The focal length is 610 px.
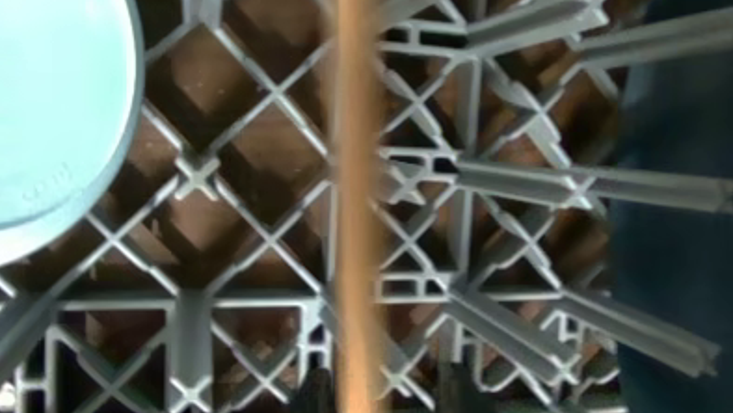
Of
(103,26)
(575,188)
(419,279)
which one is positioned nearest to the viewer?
(103,26)

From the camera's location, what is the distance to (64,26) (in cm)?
14.1

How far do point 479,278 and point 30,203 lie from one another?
6.60 inches

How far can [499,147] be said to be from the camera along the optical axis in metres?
0.25

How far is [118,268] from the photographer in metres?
0.22

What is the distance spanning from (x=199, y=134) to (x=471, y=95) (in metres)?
0.11

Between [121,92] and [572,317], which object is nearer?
[121,92]

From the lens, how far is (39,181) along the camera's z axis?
141 mm

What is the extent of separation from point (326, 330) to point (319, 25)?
0.12m

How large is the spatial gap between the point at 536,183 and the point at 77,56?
0.436 feet

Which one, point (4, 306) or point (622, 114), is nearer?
point (4, 306)

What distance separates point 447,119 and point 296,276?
0.09 m

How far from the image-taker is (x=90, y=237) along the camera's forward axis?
0.21 meters

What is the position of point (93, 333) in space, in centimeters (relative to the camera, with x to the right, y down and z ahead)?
(-9.8, 4.6, 21.8)

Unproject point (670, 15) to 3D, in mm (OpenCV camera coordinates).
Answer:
(108, -68, 210)

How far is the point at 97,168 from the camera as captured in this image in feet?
0.51

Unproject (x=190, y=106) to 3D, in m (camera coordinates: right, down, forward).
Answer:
(-0.064, -0.036, 0.220)

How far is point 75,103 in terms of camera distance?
0.15m

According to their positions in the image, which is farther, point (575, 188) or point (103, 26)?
point (575, 188)

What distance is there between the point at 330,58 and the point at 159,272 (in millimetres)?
100

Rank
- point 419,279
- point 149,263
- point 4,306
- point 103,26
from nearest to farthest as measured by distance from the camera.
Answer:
point 103,26 < point 4,306 < point 149,263 < point 419,279

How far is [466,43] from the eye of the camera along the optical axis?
237mm

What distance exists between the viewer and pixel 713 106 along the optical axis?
19.6 cm
